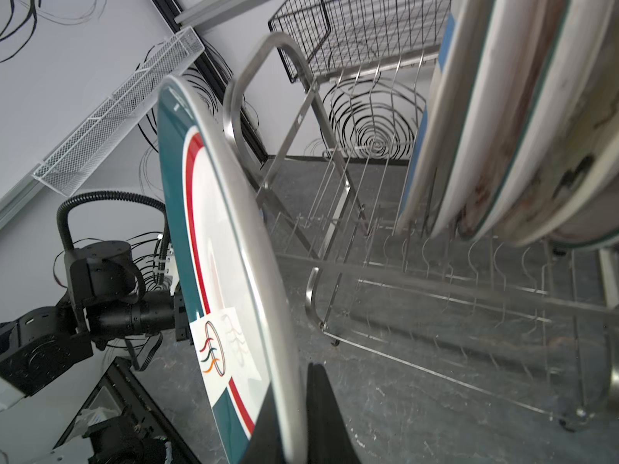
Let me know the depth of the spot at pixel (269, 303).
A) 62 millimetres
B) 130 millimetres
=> A
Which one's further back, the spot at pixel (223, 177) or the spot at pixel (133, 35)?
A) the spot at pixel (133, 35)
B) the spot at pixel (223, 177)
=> A
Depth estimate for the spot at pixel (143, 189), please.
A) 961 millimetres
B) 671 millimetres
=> B
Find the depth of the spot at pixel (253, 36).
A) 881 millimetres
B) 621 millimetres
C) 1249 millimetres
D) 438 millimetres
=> B
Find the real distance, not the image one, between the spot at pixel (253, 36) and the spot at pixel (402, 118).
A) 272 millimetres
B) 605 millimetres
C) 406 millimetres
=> C
